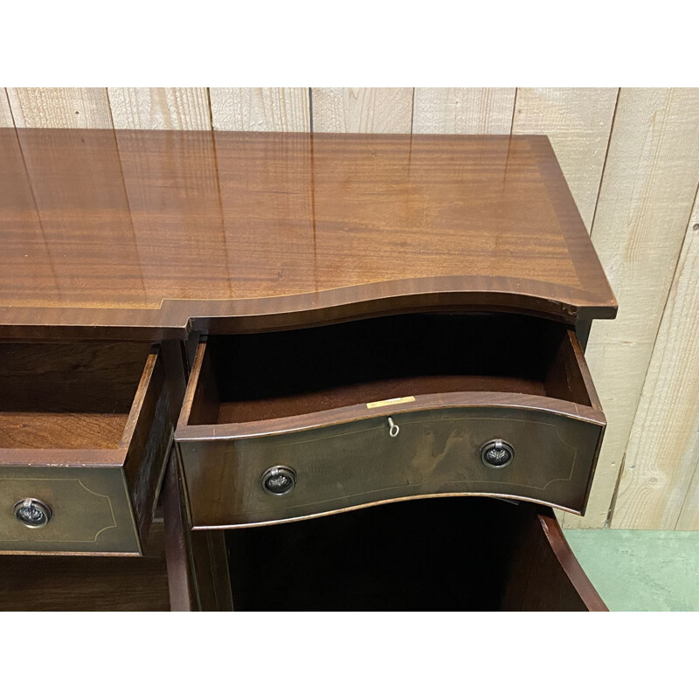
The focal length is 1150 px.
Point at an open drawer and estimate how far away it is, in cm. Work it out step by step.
Pixel: (385, 415)
Edge pixels: (176, 432), (595, 401)
Apparent size = sqrt((595 - 176)**2 + (432 - 401)**2) = 420 px
Real size ~ 43.2 cm
Depth = focal length * real size / apparent size = 1150 * 43.2 / 420 = 118.3 cm
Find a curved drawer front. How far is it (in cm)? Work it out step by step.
Pixel: (392, 463)
Edge pixels: (186, 480), (598, 442)
Apparent size = sqrt((598 - 186)**2 + (480 - 442)**2) = 414 px
Real size ~ 41.8 cm
Depth = focal length * real size / apparent size = 1150 * 41.8 / 414 = 116.1 cm
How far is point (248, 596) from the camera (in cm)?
150.2
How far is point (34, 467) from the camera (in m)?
1.088
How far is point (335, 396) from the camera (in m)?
1.363
